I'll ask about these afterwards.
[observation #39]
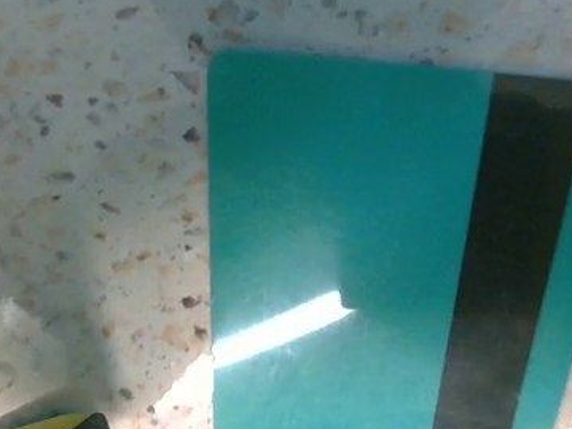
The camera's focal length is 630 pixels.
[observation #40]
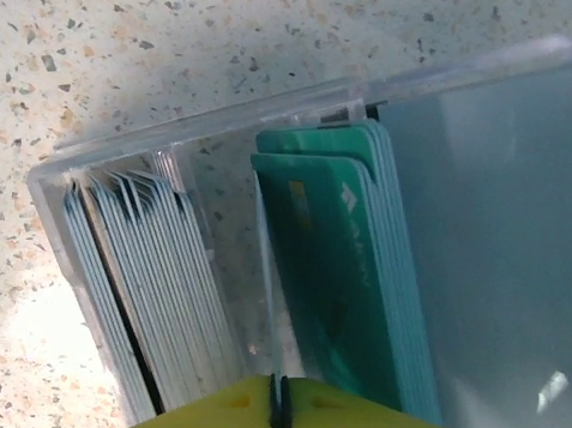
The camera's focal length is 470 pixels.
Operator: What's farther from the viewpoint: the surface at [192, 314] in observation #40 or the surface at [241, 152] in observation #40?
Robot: surface at [241, 152] in observation #40
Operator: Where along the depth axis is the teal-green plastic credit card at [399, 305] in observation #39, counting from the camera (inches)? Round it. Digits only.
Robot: 3
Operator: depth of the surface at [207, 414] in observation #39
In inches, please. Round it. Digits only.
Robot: 4
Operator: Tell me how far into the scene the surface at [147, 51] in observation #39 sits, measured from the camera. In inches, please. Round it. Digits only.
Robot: 3
